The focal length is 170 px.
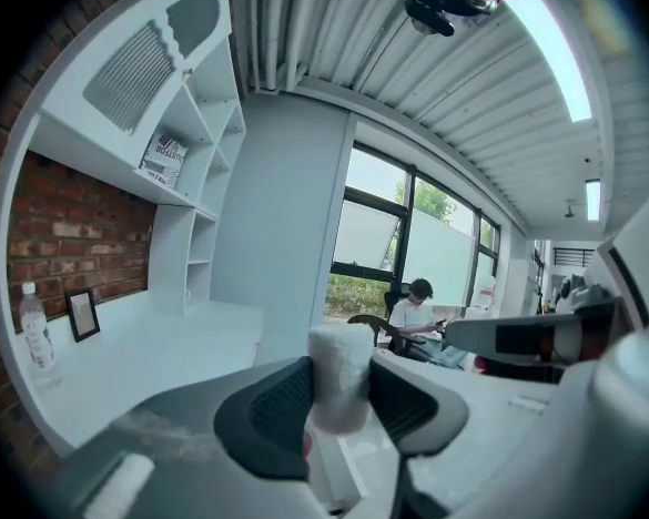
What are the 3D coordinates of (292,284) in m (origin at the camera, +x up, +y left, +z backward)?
(-0.199, 0.259, -1.325)

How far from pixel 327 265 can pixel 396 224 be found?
111.8 centimetres

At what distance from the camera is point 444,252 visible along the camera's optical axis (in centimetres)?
208.1

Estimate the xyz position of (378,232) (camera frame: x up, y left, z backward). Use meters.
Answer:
(0.322, -0.631, -1.885)

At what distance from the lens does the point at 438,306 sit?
2.09 m

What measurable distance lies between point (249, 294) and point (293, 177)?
1003mm

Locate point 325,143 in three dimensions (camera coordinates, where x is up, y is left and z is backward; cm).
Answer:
(106.8, 0.1, -138.4)

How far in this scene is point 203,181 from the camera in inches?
26.20

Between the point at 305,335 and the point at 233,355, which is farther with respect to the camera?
the point at 305,335

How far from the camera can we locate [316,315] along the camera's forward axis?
1.38 m

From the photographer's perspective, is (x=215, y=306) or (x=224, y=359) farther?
(x=215, y=306)

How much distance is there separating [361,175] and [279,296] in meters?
1.57

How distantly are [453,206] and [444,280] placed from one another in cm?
115.1

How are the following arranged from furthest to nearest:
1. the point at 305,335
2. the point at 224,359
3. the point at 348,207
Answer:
the point at 348,207
the point at 305,335
the point at 224,359

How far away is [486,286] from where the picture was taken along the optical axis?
159.5cm

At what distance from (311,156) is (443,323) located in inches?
72.89

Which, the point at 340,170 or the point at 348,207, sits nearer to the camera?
the point at 340,170

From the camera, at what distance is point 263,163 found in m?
1.25

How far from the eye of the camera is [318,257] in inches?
54.33

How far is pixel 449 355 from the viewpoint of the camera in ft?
2.84

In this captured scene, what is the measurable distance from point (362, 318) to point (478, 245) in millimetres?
2509

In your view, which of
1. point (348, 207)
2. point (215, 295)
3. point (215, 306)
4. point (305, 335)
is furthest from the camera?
point (348, 207)

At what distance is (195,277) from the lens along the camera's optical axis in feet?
2.88
